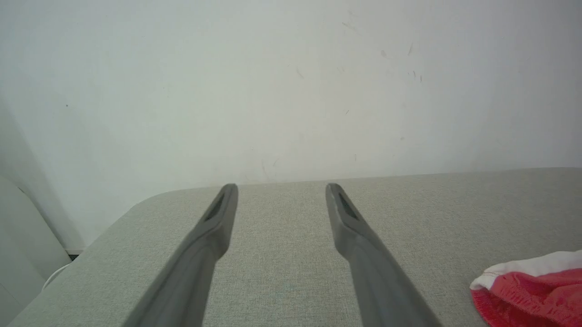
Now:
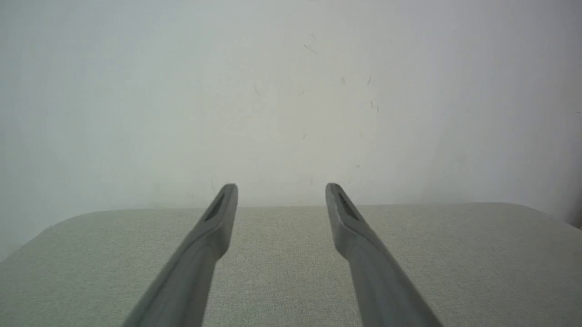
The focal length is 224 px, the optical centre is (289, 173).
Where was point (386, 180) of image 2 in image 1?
[431, 151]
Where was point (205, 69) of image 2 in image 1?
[252, 57]
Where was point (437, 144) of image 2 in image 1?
[485, 110]
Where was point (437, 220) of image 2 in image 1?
[486, 183]
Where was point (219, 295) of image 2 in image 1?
[287, 242]
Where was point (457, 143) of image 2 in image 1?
[508, 108]
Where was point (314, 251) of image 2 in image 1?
[364, 210]
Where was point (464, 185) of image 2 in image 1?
[517, 153]
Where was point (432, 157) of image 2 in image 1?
[480, 125]
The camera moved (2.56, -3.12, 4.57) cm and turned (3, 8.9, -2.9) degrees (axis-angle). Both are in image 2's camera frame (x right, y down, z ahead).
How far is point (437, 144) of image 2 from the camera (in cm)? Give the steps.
Same point in image 1: (485, 110)
Lens distortion: too large to triangulate
Estimated depth ≈ 61.9 cm
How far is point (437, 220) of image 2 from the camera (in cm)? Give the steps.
Same point in image 1: (486, 183)
Lens distortion: too large to triangulate
Estimated depth ≈ 42.6 cm
